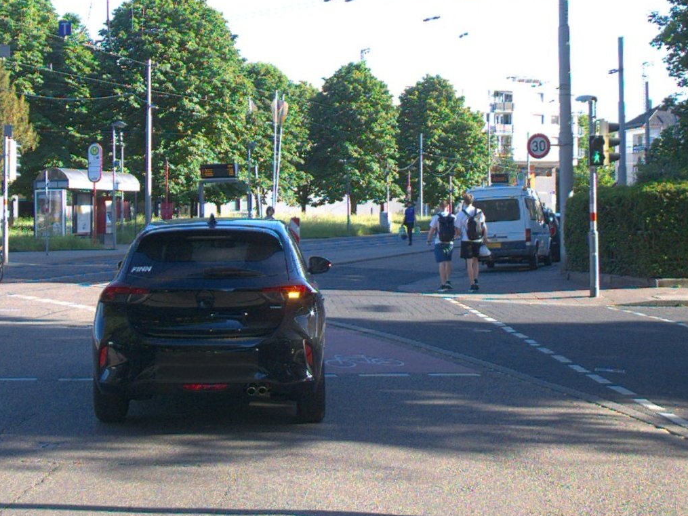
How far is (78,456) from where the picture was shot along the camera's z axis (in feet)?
23.5

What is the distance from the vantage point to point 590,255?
23929mm

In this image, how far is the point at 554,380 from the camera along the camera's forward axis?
1018 centimetres

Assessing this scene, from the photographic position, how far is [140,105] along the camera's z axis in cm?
5661

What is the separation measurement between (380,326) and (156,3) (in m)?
46.7

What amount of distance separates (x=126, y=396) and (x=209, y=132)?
54.9 m

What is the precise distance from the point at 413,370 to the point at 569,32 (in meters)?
17.7

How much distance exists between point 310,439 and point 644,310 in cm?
1138

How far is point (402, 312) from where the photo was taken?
1650 cm

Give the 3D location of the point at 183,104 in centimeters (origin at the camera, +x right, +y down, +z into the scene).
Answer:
(-846, -771, 5707)

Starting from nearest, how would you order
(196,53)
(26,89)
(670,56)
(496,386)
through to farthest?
(496,386) → (670,56) → (26,89) → (196,53)

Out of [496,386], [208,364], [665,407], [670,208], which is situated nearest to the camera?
[208,364]

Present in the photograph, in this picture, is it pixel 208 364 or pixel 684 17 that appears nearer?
pixel 208 364

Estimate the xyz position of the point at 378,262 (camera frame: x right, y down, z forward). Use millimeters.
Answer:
(1024, 108, 32546)

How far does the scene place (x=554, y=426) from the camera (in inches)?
315

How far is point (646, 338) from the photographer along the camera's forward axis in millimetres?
13541

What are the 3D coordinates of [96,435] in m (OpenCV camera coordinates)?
(-1.69, 1.15, 7.44)

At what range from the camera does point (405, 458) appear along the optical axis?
6.81 metres

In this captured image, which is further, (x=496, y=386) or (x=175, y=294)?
(x=496, y=386)

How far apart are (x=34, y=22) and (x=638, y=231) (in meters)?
42.5

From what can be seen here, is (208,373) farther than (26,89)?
No

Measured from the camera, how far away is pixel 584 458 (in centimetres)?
702

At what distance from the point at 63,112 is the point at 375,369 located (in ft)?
170
